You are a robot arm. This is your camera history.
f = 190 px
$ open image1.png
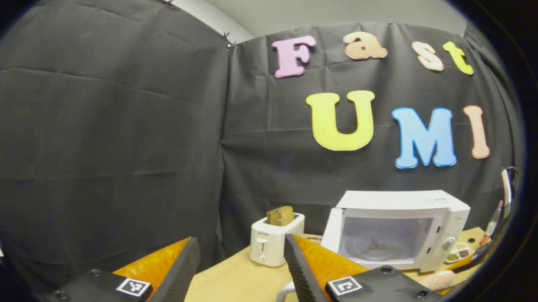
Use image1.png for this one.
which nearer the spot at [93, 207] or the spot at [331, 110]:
the spot at [93, 207]
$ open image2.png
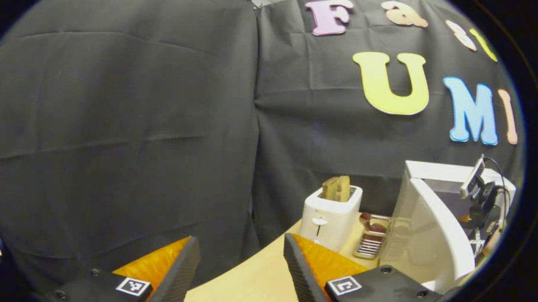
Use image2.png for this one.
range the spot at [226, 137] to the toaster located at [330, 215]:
51.0 cm
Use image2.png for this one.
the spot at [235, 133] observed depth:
77.5 cm
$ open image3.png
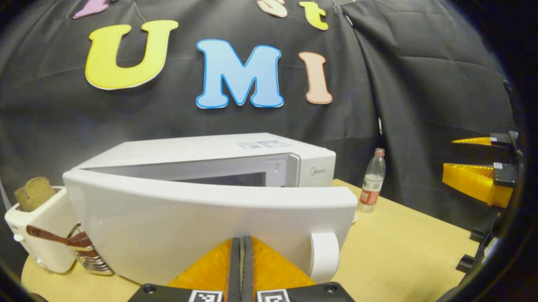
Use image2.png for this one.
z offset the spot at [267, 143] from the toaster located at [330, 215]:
46.8 cm
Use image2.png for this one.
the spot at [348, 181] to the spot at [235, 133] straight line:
48.8 cm
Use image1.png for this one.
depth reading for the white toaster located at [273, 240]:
51.8 cm
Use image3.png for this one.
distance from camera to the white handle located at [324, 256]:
12.5 cm
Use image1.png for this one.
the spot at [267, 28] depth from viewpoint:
232.4 cm
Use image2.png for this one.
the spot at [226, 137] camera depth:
73.1 cm
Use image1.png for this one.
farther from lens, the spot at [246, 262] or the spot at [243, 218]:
the spot at [243, 218]
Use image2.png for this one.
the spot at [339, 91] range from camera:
72.1 cm
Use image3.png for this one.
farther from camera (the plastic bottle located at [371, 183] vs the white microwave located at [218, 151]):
the plastic bottle
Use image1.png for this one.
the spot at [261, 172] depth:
95.2 cm
